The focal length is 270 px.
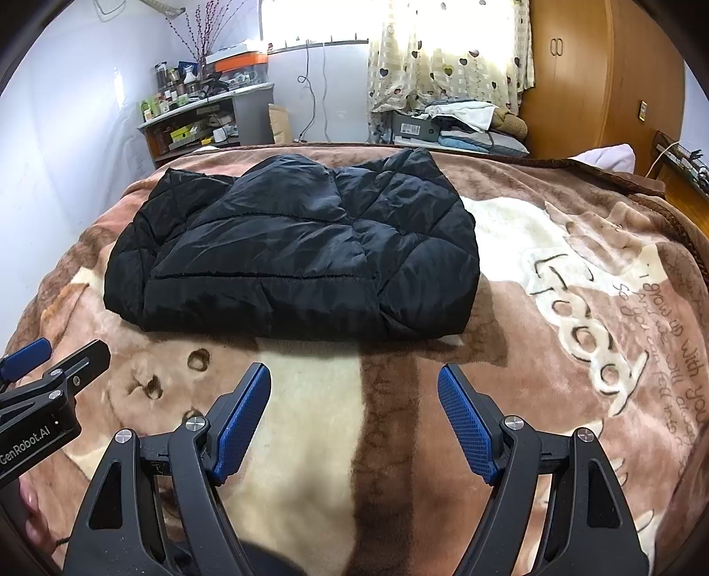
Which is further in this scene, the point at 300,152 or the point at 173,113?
the point at 173,113

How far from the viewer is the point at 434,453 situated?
0.729ft

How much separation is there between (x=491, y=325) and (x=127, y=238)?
1.744ft

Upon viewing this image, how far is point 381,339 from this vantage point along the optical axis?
275 mm

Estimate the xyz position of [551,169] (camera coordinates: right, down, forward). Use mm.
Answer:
(664, -429, 660)

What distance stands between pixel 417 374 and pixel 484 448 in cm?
21.1

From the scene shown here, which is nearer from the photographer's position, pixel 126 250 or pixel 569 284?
pixel 126 250

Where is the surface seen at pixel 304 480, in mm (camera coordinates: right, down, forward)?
(-44, 168, 207)

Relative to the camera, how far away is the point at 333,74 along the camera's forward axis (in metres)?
1.18

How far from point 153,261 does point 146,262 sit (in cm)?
1.0

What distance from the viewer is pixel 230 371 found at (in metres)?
0.29

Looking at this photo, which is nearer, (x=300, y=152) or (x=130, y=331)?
(x=130, y=331)

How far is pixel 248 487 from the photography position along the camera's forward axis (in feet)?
0.65

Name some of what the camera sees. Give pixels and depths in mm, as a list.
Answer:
- blanket (576, 310): 326 mm

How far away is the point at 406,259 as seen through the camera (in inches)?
10.19

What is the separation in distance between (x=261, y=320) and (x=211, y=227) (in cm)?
13.3

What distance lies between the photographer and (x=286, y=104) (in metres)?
1.34

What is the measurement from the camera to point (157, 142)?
115.4 cm
